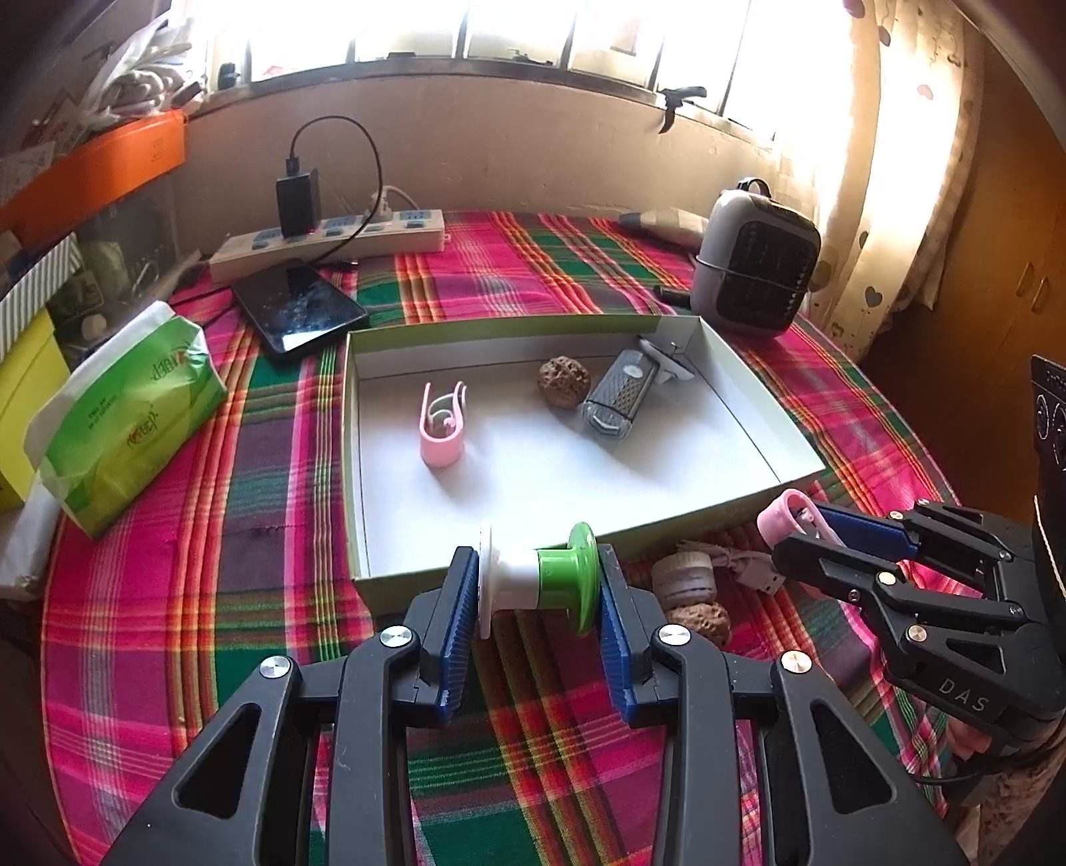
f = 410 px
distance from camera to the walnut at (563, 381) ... 22.3 centimeters
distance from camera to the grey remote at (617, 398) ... 21.6 centimeters
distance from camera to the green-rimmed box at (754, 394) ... 23.8 centimeters
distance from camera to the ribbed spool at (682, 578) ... 15.3 centimeters
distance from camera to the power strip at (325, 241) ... 32.1 centimeters
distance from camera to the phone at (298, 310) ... 26.1 centimeters
